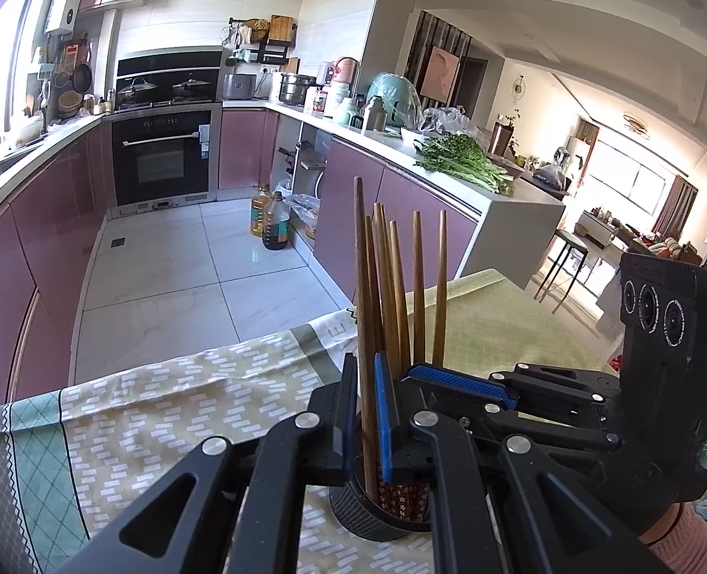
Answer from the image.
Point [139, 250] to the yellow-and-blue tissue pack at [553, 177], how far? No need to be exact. no yellow-and-blue tissue pack in view
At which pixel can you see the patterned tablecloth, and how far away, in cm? [165, 408], 21 cm
